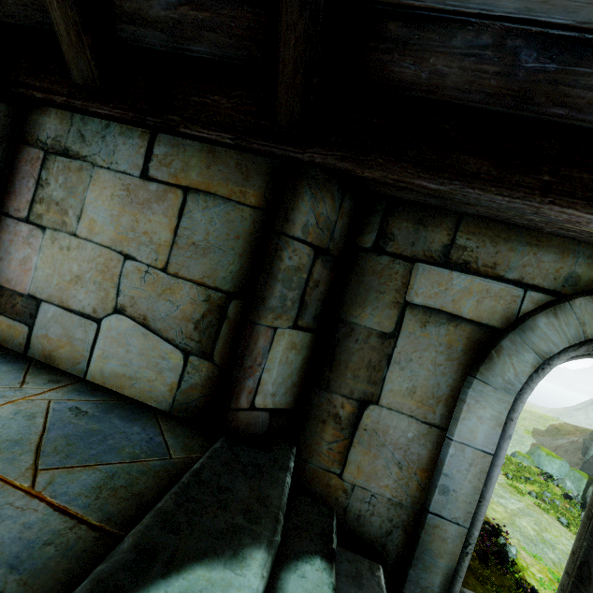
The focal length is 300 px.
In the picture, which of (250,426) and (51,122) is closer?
(250,426)

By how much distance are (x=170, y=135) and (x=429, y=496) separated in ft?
8.09

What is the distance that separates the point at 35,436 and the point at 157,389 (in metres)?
0.54

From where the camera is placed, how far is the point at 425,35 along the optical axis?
3.96 feet

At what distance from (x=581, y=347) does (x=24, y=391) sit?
2.76 meters

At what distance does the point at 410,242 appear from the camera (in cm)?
169

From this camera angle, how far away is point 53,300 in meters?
1.79

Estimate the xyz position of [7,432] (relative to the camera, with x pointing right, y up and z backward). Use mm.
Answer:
(-1131, -534, -1176)

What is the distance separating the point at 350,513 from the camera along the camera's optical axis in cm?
173

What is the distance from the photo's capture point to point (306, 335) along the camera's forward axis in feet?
5.58

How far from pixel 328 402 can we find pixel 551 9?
1.92 meters

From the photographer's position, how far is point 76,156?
1.77m

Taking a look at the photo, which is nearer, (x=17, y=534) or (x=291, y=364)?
(x=17, y=534)

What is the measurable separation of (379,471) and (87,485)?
1.41m

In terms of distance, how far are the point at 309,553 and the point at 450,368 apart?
3.69ft

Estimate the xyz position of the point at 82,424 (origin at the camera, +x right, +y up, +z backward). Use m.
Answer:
(-0.96, -0.58, -1.35)

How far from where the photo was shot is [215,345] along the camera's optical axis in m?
1.61

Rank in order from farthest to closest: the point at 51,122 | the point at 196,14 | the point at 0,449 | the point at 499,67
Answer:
the point at 51,122, the point at 196,14, the point at 499,67, the point at 0,449

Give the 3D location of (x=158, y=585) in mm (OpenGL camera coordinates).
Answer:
(-353, -743, -766)

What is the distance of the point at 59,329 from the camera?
1.78 m

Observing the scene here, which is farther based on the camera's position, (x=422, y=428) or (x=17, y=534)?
(x=422, y=428)

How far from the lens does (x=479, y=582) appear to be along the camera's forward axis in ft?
51.0

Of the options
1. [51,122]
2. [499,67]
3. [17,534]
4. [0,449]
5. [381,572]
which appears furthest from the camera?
[51,122]
